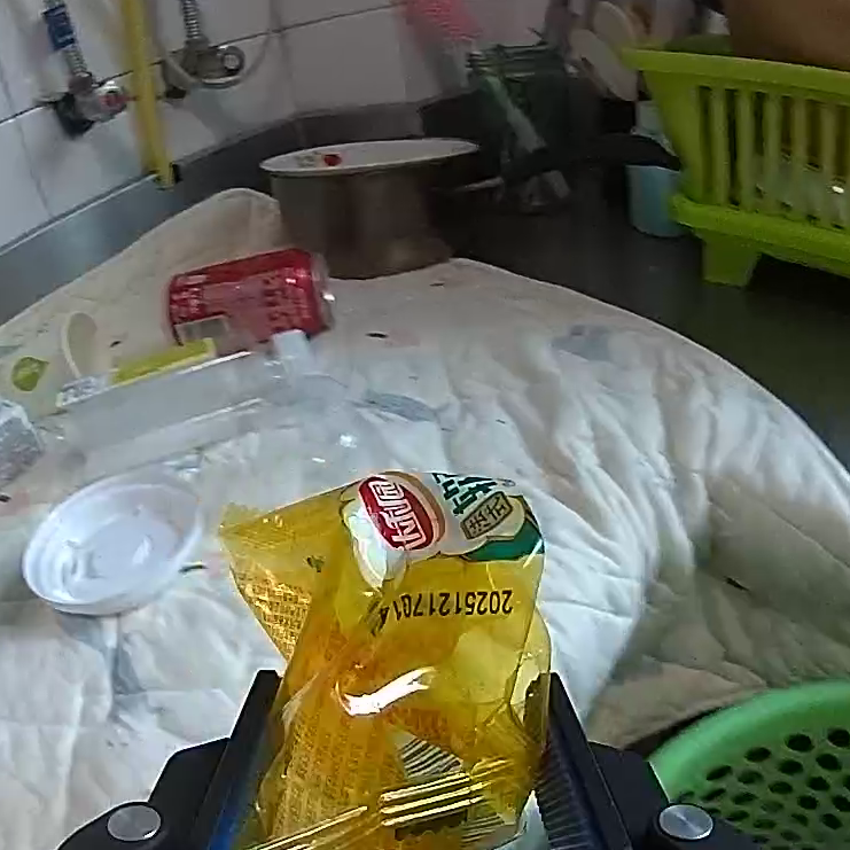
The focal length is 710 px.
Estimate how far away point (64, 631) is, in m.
0.306
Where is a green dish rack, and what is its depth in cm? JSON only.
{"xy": [802, 196], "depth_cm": 39.1}
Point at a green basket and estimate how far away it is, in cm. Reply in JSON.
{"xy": [834, 772], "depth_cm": 29.9}
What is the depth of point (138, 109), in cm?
55.7
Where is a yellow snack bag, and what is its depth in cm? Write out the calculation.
Pixel: (394, 591)
Edge pixels: (280, 691), (544, 681)
Size in pixels = sqrt((544 - 280)**2 + (691 - 681)**2) = 264 px
True size ~ 4.2 cm
Depth = focal length * true size / size in pixels = 710 * 4.2 / 264 = 11.3 cm
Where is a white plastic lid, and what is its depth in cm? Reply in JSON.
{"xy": [114, 544], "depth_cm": 34.5}
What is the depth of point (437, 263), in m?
0.555
